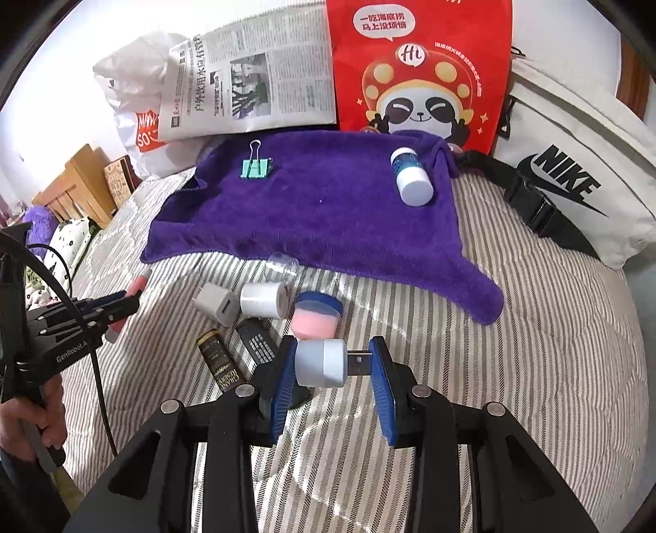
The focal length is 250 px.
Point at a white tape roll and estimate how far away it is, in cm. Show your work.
Location: (263, 300)
Edges: (264, 283), (264, 317)
Span in the image = 317 - 283 = 34 px
Actual span ≈ 2.6 cm
Distance from the camera = focal length × actual span / span in the image = 250 × 2.6 / 34 = 19.1 cm
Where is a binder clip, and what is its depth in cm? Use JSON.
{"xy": [253, 169], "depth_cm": 31.2}
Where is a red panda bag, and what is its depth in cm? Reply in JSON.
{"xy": [392, 67], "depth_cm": 22.6}
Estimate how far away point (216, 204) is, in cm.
29.7
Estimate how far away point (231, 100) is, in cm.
28.5
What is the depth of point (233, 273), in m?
0.234
